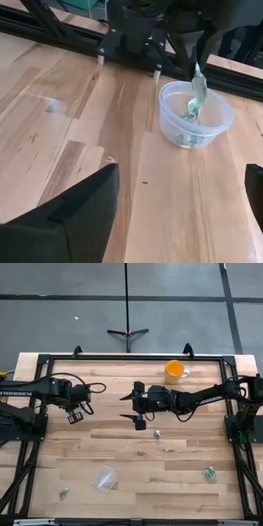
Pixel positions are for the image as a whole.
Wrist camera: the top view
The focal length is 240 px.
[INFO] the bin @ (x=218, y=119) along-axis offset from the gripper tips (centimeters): 22.4
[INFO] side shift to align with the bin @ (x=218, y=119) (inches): right by 2.6
